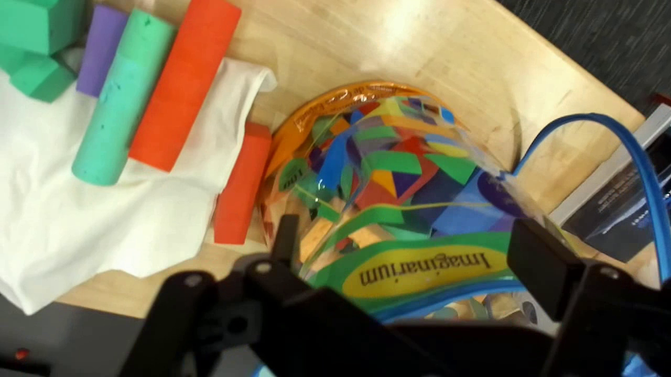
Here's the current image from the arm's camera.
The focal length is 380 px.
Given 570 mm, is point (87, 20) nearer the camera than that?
Yes
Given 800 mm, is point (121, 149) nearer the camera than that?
Yes
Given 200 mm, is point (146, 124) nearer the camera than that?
No
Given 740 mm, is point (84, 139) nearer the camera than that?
Yes
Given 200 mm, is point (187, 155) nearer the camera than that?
No
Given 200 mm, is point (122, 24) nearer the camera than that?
No
